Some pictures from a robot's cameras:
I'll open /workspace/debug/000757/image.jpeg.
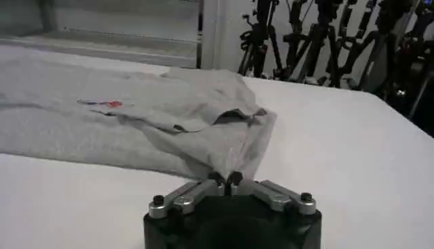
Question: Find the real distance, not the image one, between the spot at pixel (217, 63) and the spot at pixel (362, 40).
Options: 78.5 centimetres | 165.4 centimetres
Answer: 78.5 centimetres

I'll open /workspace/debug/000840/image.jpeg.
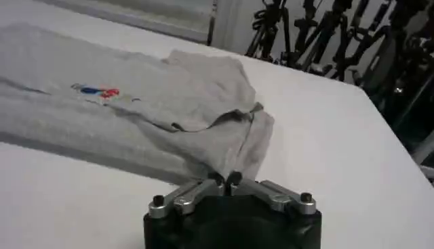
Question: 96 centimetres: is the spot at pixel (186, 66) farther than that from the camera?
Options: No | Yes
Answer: No

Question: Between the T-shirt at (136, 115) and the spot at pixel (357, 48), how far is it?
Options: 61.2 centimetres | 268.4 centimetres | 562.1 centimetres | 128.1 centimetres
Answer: 128.1 centimetres

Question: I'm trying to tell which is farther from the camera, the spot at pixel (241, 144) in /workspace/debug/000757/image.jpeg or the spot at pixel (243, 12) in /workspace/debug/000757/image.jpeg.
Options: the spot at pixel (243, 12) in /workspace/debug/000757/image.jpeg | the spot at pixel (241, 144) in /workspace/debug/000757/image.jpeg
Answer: the spot at pixel (243, 12) in /workspace/debug/000757/image.jpeg

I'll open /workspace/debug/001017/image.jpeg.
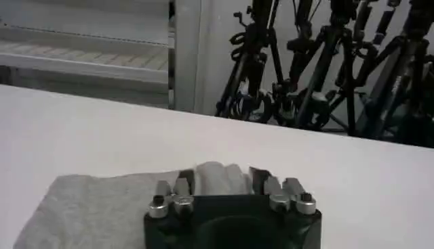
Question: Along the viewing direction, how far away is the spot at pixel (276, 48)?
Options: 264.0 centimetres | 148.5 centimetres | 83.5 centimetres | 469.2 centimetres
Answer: 83.5 centimetres

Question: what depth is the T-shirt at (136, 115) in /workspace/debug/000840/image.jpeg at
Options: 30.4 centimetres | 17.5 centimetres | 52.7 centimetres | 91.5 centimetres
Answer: 30.4 centimetres

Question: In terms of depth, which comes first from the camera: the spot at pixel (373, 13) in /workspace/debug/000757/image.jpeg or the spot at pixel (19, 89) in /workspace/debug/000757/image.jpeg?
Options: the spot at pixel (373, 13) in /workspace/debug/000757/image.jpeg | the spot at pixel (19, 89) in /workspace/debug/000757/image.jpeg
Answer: the spot at pixel (19, 89) in /workspace/debug/000757/image.jpeg

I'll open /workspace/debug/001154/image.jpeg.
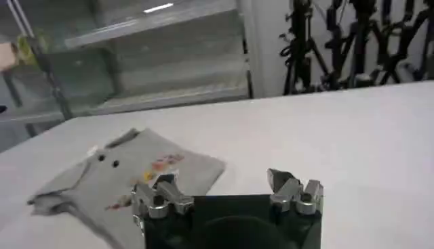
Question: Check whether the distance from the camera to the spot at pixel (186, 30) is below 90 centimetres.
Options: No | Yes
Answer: No

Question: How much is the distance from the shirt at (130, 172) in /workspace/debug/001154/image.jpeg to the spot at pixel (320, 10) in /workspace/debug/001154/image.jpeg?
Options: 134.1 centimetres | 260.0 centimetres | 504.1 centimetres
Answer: 134.1 centimetres

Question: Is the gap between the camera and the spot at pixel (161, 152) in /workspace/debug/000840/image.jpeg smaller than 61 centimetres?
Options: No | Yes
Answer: Yes

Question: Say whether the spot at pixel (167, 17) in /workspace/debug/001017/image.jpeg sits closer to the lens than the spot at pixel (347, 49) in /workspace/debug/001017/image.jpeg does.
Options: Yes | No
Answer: No

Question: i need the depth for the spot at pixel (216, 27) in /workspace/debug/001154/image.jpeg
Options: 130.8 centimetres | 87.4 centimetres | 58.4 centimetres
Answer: 130.8 centimetres

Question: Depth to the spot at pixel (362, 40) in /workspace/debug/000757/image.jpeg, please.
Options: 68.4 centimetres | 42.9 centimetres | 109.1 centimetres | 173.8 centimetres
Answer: 109.1 centimetres

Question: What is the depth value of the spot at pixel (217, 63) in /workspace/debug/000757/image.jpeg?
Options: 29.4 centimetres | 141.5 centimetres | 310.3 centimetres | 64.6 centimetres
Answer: 141.5 centimetres

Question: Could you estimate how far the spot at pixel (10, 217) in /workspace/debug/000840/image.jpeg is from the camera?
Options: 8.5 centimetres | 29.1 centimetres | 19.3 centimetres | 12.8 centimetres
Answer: 19.3 centimetres

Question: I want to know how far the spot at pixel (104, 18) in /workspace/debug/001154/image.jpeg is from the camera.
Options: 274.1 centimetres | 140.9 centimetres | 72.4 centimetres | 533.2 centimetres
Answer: 140.9 centimetres

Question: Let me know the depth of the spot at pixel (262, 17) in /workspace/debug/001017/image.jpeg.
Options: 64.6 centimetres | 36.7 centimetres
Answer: 64.6 centimetres

